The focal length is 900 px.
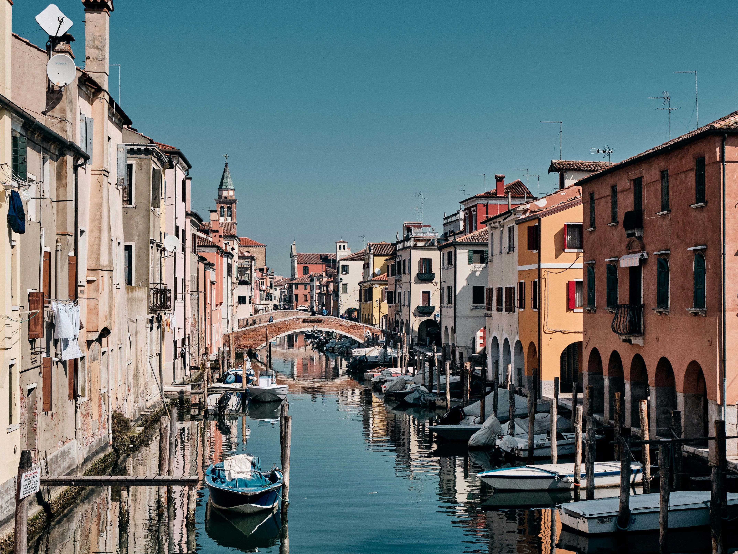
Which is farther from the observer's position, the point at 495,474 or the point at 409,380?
the point at 409,380

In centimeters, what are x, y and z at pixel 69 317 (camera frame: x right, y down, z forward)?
(-767, 104, 2313)

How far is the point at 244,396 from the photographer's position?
47.6 m

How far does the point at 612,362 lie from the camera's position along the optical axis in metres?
30.8

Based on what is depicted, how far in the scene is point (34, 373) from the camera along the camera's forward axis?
2085 centimetres

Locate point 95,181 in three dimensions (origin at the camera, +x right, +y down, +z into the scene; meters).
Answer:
(-8.42, -2.95, 27.90)

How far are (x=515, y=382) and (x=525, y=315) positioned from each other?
169 inches

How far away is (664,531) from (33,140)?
16.4 metres

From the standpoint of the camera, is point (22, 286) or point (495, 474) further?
point (495, 474)

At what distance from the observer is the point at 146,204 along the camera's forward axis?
37.8 meters

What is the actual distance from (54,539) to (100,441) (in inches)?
302

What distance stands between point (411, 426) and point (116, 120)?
19915mm

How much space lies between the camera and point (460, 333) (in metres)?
58.6

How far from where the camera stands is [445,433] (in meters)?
37.7

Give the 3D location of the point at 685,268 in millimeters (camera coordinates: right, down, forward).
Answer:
(8779, -222, 25036)

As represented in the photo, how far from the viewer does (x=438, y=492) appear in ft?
90.3

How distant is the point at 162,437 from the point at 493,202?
125ft

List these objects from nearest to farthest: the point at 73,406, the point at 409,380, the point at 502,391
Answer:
the point at 73,406 < the point at 502,391 < the point at 409,380

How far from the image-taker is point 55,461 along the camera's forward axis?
870 inches

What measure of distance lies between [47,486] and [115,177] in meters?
15.1

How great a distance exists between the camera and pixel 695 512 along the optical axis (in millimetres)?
21134

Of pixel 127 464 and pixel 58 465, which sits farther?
pixel 127 464

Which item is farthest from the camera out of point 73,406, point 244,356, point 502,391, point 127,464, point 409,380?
point 244,356
